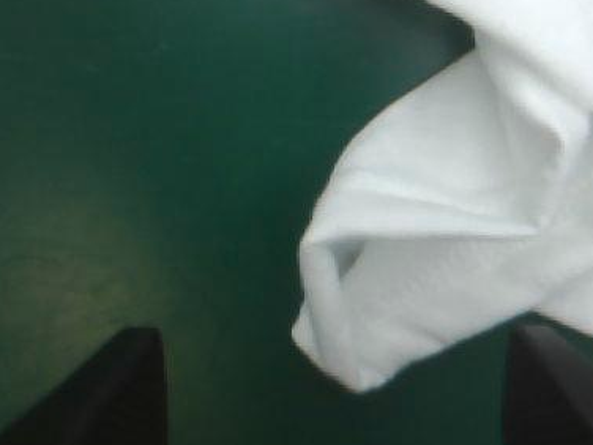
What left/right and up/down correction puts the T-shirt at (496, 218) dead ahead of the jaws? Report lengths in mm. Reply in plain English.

Aligning the claw with the T-shirt at (496, 218) in the gripper's own frame takes 31mm to the right and 10mm up.

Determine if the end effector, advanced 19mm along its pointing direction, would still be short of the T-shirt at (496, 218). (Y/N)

Y

